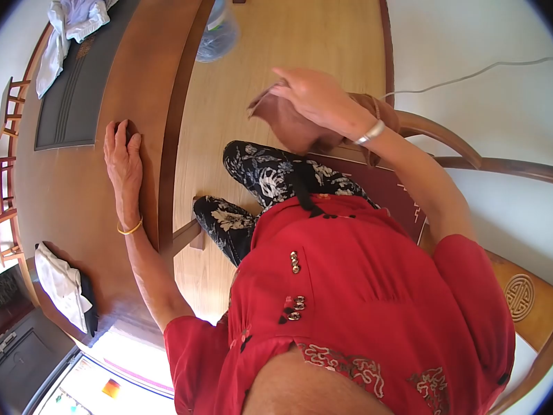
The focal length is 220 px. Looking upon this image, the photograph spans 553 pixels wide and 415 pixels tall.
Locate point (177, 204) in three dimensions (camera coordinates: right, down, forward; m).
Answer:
(-0.516, -0.018, 1.033)

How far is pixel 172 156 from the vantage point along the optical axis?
36.0cm

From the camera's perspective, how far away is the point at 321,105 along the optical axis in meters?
0.256

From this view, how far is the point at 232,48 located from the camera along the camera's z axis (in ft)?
2.831

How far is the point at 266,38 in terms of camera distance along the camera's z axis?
84.2 centimetres

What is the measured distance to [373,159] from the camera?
32.7 centimetres

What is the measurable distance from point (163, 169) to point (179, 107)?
0.125 m

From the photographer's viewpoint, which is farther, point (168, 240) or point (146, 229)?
point (168, 240)

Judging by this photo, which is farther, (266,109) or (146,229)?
(266,109)

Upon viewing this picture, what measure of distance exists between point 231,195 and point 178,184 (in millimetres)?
286

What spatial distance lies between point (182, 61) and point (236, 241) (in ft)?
1.454

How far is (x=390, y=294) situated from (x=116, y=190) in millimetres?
398

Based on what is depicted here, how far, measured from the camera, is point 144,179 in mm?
315

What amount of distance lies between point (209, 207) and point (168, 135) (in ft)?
1.046

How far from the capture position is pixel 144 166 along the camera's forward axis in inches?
12.35

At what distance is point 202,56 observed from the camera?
807mm

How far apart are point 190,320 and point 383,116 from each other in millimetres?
440

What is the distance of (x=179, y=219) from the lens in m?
1.056

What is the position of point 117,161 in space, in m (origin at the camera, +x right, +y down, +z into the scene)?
(-0.257, -0.075, 0.272)

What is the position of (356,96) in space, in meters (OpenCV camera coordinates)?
(0.130, -0.180, 0.298)
